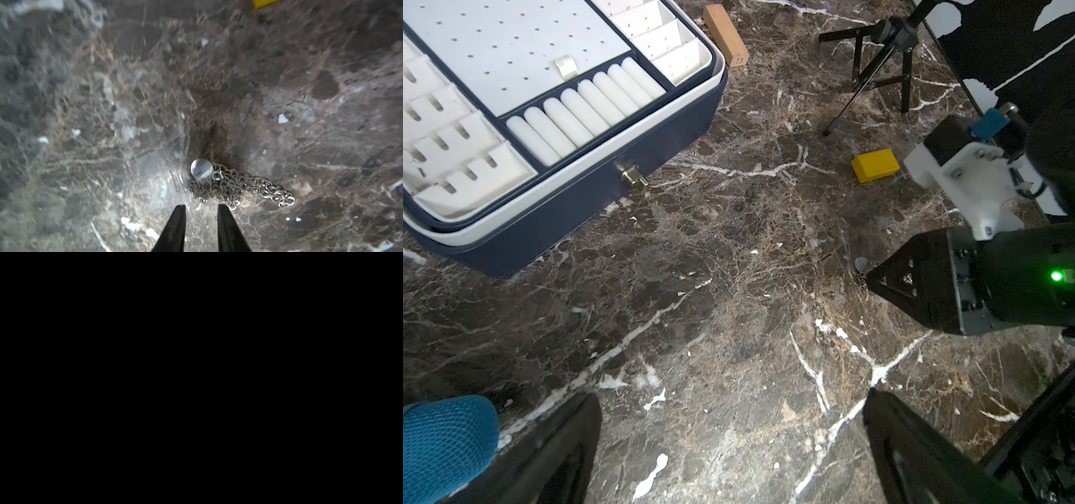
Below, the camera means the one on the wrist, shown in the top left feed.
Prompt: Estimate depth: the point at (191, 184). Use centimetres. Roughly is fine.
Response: It's 11 centimetres away.

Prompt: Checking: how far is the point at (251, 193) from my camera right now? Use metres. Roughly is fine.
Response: The depth is 0.11 metres.

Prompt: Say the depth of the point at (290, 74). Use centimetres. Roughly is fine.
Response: It's about 9 centimetres away.

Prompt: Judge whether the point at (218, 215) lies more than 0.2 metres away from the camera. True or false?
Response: false

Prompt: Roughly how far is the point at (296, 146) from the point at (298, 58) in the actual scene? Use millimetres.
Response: About 52 millimetres, straight-line.

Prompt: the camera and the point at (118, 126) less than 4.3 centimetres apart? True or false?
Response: false

